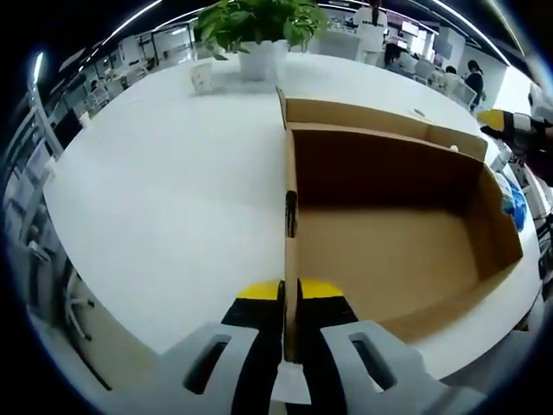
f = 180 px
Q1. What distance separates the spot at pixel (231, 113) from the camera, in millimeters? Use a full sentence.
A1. The estimated depth of the spot at pixel (231, 113) from the camera is 327 mm.

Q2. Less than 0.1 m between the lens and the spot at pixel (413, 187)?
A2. Nope.

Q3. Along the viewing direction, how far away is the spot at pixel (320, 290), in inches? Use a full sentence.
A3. The distance between the lens and the spot at pixel (320, 290) is 3.5 in.

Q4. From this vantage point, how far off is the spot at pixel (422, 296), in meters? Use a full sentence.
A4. The range from the camera to the spot at pixel (422, 296) is 0.129 m.

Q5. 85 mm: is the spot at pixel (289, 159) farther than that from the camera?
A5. Yep.

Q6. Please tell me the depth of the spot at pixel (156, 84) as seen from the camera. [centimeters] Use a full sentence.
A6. From the viewpoint of this photo, the spot at pixel (156, 84) is 60.7 cm away.

